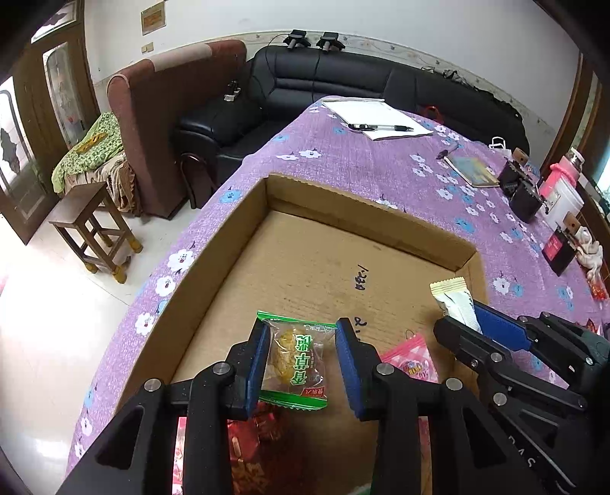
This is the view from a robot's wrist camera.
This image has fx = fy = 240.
Input: What's the depth of the pink wrapped sweet at pixel (410, 360) in this frame?
Output: 4.5 in
Input: What's the depth of the shallow brown cardboard tray at pixel (366, 213) in this frame?
Output: 7.4 in
Input: What's the depth of the spot at pixel (148, 322) in this frame?
Output: 5.6 in
Input: What's the depth of the spot at pixel (331, 164) in this frame?
Output: 10.6 in
